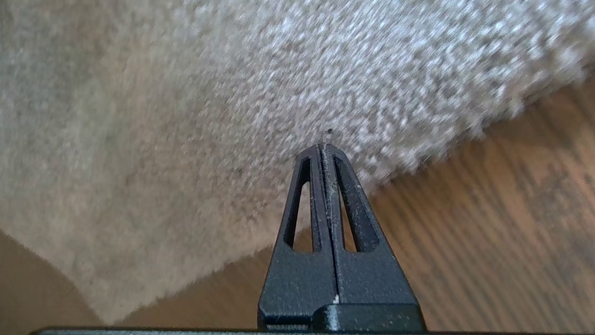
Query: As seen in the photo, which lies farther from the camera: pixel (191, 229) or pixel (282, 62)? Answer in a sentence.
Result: Measured from the camera, the farther of pixel (191, 229) and pixel (282, 62) is pixel (191, 229).
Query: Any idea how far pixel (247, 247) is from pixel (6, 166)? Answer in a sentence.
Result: The straight-line distance between pixel (247, 247) and pixel (6, 166) is 0.181 m.
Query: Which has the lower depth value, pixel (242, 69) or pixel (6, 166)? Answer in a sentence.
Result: Of pixel (242, 69) and pixel (6, 166), nearest the camera position is pixel (242, 69).
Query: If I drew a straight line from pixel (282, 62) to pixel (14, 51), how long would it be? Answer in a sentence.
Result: From pixel (282, 62) to pixel (14, 51) it is 0.154 m.
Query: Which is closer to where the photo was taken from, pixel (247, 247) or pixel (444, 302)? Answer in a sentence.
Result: When pixel (247, 247) and pixel (444, 302) are compared by distance to the camera, the closer is pixel (444, 302).
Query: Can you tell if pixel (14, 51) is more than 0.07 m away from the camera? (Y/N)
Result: Y
